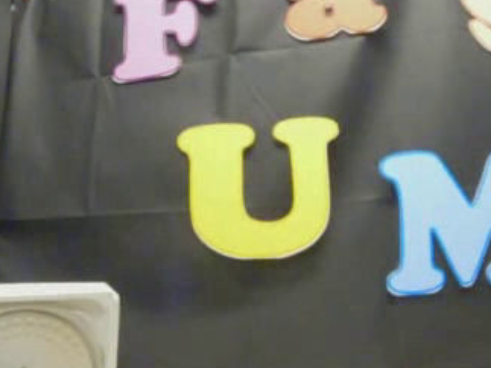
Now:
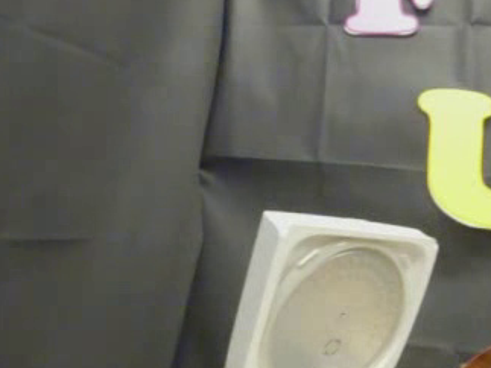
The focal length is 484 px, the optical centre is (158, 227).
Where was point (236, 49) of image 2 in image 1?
[19, 111]
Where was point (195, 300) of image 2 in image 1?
hidden
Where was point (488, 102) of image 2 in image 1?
[246, 131]
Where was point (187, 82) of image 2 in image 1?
out of view
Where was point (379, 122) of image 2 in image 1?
[143, 168]
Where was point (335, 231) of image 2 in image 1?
out of view
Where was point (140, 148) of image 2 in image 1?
out of view
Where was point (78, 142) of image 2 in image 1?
out of view
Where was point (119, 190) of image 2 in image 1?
out of view
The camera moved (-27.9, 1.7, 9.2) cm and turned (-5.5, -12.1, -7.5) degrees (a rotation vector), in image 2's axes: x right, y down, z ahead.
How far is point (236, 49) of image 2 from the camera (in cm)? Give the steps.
Match in image 1: (19, 111)
Lens distortion: too large to triangulate
Depth ≈ 126.8 cm
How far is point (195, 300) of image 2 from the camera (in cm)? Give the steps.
Match in image 1: hidden, so can't triangulate
Depth ≈ 120.4 cm
